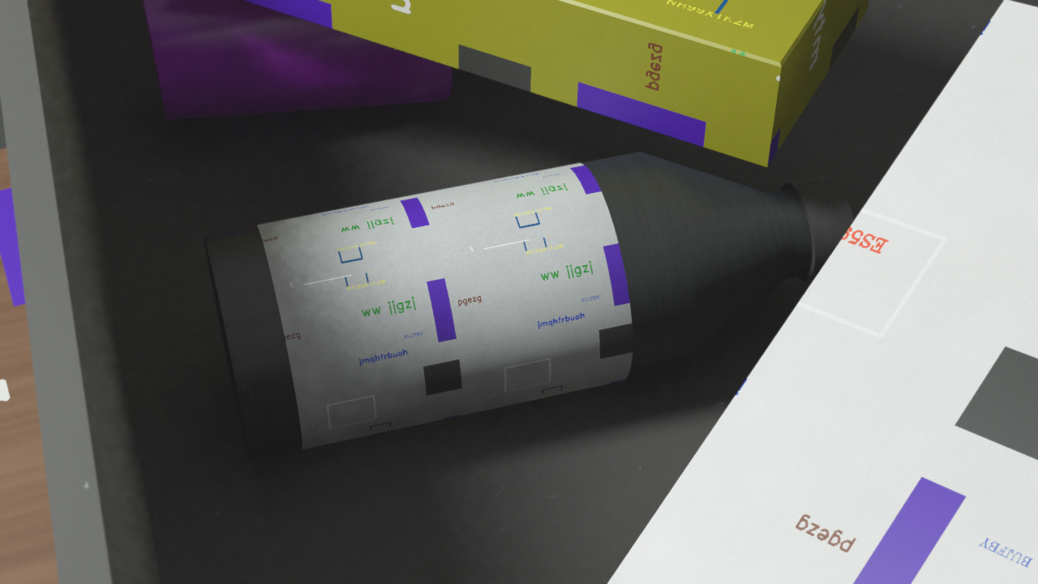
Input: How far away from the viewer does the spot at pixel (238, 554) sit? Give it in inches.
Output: 20.8 inches.
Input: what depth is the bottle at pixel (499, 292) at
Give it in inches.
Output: 20.5 inches.
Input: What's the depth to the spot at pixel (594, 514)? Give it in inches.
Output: 21.1 inches.
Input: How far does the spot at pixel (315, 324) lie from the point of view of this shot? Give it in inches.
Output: 20.2 inches.
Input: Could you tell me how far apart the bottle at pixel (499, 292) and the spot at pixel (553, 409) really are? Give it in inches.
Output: 2.3 inches.
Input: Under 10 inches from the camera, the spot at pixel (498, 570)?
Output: No.
